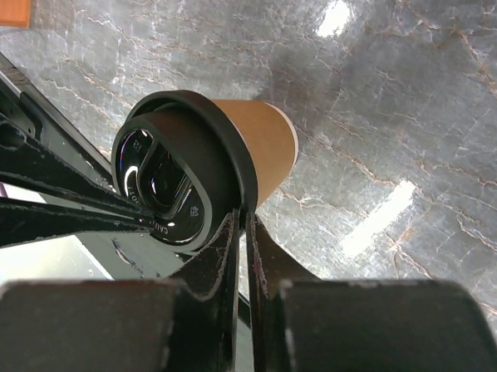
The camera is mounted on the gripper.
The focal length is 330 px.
approach-axis distance from the gripper tips to the tan paper cup seen at <268, 134>: 54 mm
lateral correction for the tan paper cup seen at <268, 134>: right by 14 mm
